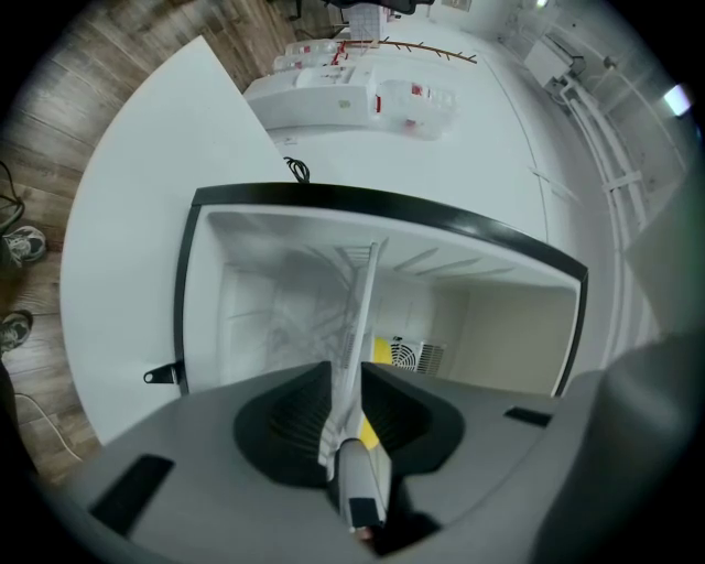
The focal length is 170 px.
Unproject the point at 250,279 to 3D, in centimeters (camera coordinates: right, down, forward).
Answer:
(-14.4, -0.3, 21.7)

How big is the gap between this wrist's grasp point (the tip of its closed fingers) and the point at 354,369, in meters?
0.05

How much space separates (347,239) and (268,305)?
21.0 centimetres

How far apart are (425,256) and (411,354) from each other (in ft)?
0.74

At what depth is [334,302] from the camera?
1.056ft

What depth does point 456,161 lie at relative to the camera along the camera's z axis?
76.3cm

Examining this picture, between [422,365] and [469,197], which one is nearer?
[422,365]

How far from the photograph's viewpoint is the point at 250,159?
0.21 m

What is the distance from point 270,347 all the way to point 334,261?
0.702 ft

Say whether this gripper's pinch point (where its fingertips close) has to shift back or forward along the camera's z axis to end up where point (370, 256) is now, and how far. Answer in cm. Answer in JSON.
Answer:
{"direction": "forward", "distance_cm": 3.9}

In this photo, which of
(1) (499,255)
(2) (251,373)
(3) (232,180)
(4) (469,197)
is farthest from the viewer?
(4) (469,197)

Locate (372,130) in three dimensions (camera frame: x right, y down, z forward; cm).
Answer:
(13.0, -92.8, 80.8)

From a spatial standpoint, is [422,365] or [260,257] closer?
[260,257]

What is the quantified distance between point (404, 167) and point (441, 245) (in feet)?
3.04

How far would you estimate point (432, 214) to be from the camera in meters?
0.11

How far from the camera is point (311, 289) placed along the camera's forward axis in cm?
32.5

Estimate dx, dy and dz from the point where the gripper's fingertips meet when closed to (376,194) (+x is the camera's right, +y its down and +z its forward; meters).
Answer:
(0.010, -0.116, 0.001)

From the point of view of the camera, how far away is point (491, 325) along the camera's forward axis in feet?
0.73

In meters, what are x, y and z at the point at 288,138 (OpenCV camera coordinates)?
(-0.420, -0.953, 0.861)

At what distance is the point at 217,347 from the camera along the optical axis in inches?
6.66

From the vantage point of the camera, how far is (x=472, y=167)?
75.3 centimetres

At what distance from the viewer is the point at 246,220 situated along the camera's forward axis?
0.14 m

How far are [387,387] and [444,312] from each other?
283 millimetres

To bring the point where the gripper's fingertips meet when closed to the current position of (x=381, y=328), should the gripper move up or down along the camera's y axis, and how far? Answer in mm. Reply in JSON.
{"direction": "down", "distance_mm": 39}

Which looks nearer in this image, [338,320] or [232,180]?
[232,180]

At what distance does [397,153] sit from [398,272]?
35.22 inches

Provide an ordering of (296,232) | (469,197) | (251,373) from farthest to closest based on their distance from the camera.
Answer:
1. (469,197)
2. (251,373)
3. (296,232)
